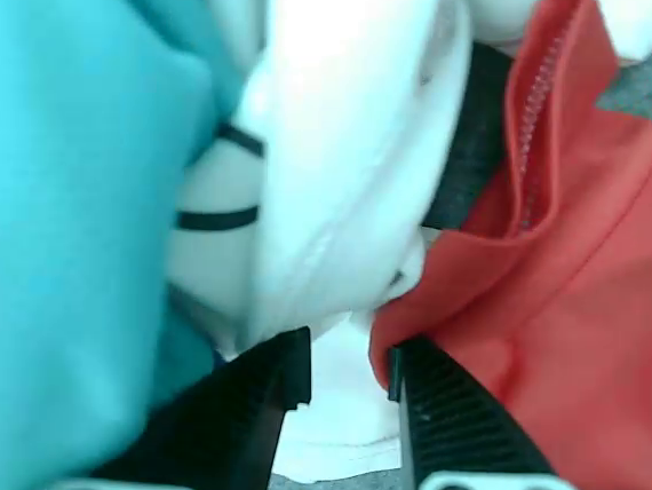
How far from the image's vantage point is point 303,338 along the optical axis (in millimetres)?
123

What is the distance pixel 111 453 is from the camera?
84mm

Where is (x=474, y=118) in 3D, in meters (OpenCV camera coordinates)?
(0.047, -0.040, 0.164)

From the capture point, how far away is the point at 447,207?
0.581 ft

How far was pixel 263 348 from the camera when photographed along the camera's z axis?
11.7 cm

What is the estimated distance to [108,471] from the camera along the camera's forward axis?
8.2 cm

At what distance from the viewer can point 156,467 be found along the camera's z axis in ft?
0.27

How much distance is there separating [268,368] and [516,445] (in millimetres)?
50

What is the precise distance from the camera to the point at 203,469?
0.267 feet

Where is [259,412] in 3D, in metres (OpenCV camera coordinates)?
(-0.012, 0.031, 0.096)

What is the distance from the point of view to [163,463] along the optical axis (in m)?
0.08

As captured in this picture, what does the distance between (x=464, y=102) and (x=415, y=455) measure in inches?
4.45

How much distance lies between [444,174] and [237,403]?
10.7 centimetres

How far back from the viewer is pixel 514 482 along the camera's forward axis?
0.07 meters

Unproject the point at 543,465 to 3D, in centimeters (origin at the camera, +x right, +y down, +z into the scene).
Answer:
(3.4, 3.4, 8.1)
